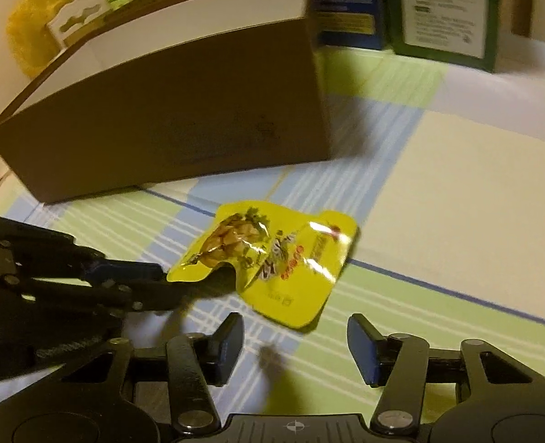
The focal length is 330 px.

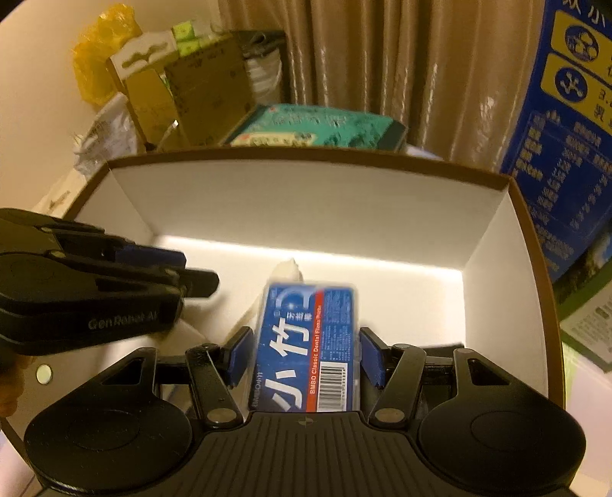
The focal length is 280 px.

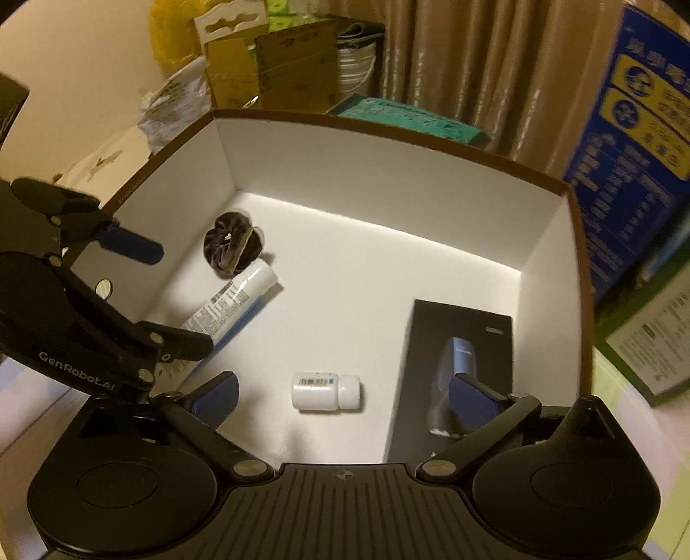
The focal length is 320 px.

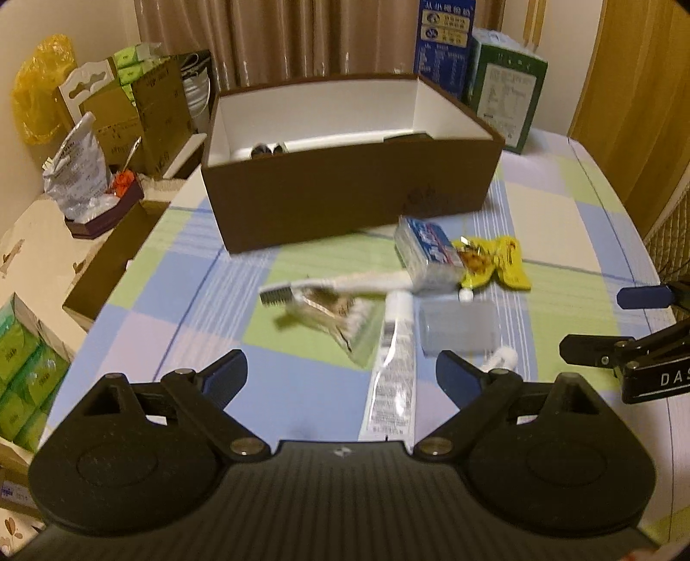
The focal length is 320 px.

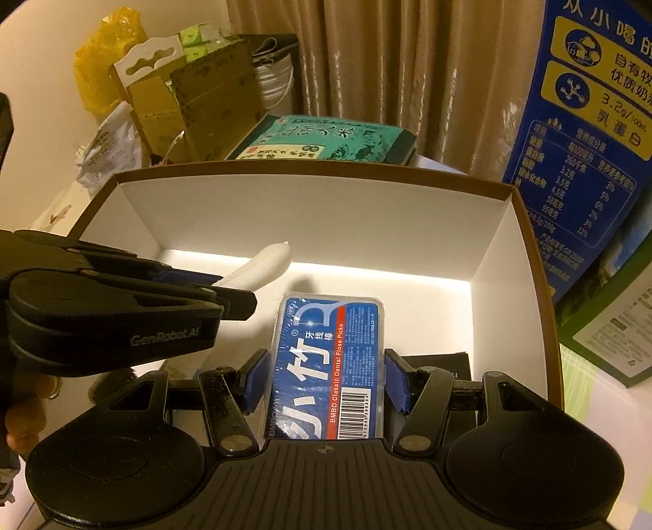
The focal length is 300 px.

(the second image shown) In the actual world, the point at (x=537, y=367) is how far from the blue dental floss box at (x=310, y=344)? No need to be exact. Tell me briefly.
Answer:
roughly 0.11 meters
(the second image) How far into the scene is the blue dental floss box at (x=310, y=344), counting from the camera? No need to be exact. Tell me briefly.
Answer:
About 0.12 meters.
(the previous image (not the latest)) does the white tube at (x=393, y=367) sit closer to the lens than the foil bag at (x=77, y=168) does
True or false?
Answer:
true
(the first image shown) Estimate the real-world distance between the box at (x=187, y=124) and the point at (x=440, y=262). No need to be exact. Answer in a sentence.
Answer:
They're about 0.20 meters apart.
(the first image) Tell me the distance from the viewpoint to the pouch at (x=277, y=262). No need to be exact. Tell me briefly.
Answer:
Around 0.20 meters.
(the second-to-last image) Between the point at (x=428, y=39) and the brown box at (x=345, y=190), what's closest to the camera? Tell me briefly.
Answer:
Should be the brown box at (x=345, y=190).
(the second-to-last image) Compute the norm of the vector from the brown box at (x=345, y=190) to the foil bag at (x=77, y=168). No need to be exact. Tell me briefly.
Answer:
Estimated: 0.98 meters.
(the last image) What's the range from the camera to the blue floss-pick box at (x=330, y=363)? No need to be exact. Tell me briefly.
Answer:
Maybe 0.12 meters.
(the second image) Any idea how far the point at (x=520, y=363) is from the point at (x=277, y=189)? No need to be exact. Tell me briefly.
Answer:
approx 0.20 meters
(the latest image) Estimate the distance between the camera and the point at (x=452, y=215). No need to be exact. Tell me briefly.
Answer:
0.20 meters or so.
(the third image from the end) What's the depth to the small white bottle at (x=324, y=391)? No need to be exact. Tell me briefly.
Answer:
Looks like 0.21 meters.
